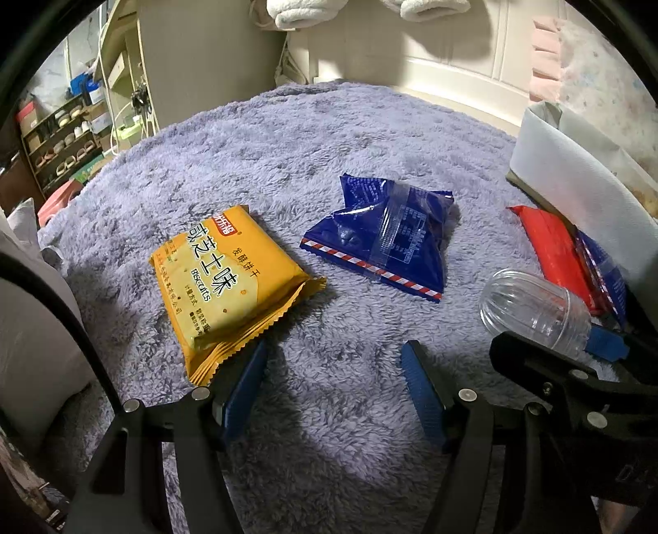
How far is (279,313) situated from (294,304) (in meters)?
0.016

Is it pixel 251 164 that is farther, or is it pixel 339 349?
pixel 251 164

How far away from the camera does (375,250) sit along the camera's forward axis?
132 millimetres

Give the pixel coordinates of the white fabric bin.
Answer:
[576,185]

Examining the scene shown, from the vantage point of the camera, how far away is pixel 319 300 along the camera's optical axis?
128mm

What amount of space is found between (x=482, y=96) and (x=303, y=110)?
0.321m

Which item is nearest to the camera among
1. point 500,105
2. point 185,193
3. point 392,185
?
point 392,185

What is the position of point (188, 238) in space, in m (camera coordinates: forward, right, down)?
(0.130, -0.085, -0.024)

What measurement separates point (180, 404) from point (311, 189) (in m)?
0.167

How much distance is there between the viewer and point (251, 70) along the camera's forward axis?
0.420 m

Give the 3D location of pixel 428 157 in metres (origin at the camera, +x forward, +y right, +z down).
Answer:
(0.217, 0.093, -0.121)

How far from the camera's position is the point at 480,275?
0.440ft

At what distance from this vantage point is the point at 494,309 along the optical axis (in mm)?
120

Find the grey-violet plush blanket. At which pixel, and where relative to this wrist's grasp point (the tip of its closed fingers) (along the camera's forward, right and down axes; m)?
(288, 140), offset (0.109, -0.049, -0.185)

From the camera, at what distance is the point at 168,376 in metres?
0.098

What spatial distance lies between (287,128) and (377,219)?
21.0cm

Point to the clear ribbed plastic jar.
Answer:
(535,308)

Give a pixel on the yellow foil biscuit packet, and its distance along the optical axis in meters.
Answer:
[230, 284], 0.111 meters

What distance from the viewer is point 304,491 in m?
0.071

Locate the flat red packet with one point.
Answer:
(555, 251)

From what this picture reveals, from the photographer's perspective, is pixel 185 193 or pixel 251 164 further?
pixel 251 164

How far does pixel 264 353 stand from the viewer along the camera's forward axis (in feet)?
0.346
